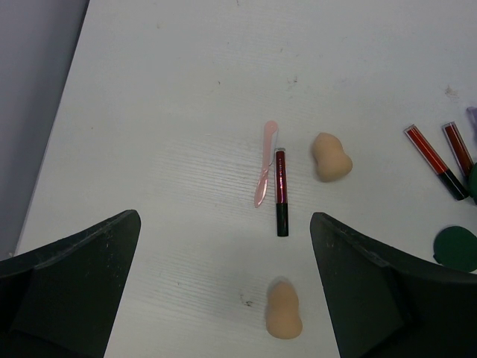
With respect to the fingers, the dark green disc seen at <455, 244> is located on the right.
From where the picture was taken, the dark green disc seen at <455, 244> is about 32.9 centimeters away.
